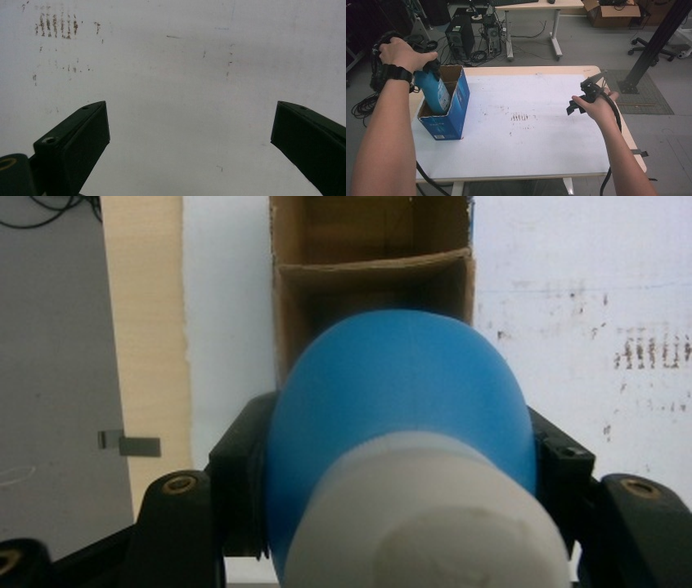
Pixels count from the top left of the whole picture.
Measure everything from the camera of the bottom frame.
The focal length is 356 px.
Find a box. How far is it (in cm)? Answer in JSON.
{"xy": [371, 245], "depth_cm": 32.7}
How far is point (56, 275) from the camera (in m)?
1.015
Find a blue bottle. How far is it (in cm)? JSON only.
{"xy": [400, 393], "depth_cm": 7.3}
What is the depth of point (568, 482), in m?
0.075
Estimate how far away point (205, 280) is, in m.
0.347
